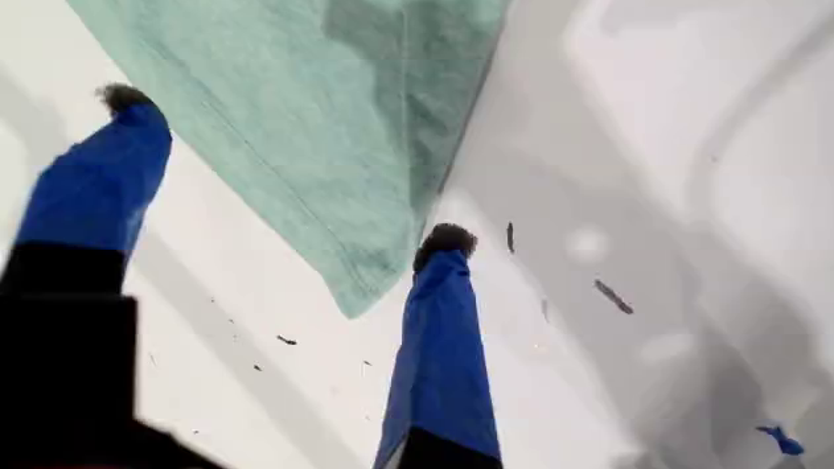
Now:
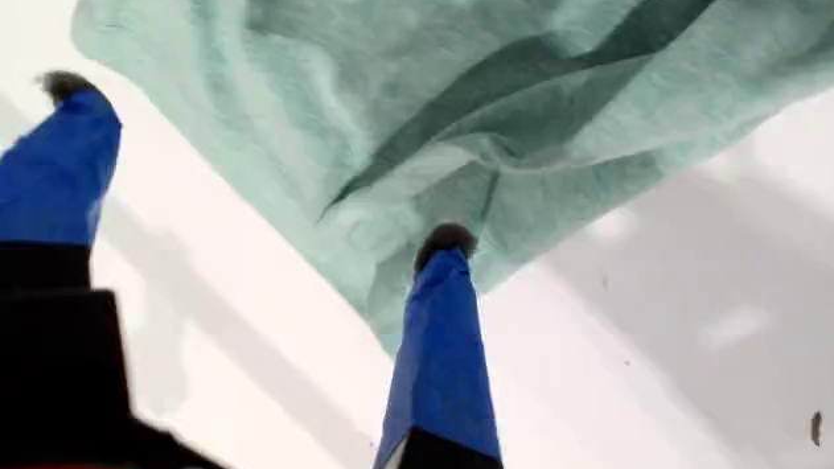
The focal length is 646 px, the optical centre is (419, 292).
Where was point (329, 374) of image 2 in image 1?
[188, 215]
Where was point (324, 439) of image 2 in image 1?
[186, 286]
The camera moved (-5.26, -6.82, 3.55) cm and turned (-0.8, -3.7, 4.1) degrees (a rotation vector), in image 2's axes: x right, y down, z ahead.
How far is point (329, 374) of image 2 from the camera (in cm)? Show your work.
In image 1: (188, 215)
Lens distortion: small
Corrected for the turn = (188, 215) rotated by (0.8, 3.7, -4.1) degrees = (229, 222)
Parallax in y = 222 - 374 = -152 px
Pixels from centre = 222 - 292 = -70 px
Depth = (focal length * move down - pixels from centre * move ahead) / parallax = (646 * (-6.82) - (-70) * 3.55) / (-152) = (-4405.72 - (-248.5)) / (-152) = -4157.22 / (-152) = 27.4 cm
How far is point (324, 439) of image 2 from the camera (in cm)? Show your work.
In image 1: (186, 286)
Lens distortion: small
Corrected for the turn = (186, 286) rotated by (0.8, 3.7, -4.1) degrees = (232, 292)
Parallax in y = 292 - 439 = -147 px
Pixels from centre = 292 - 292 = 0 px
Depth = (focal length * move down - pixels from centre * move ahead) / parallax = (646 * (-6.82) - 0 * 3.55) / (-147) = (-4405.72 - 0) / (-147) = -4405.72 / (-147) = 30.0 cm
